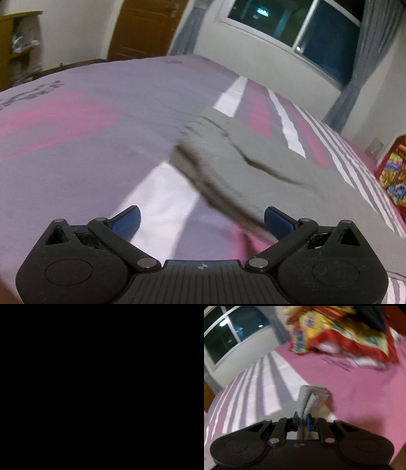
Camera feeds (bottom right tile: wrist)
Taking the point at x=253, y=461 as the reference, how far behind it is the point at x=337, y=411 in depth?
16.7 centimetres
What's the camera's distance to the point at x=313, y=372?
35.5 centimetres
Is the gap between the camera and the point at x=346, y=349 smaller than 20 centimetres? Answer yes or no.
No
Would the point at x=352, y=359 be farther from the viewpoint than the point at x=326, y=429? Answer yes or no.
Yes
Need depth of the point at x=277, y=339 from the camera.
168.6 centimetres
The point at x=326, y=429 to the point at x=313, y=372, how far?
30.1 centimetres
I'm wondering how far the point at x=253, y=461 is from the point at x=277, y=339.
205.7 centimetres
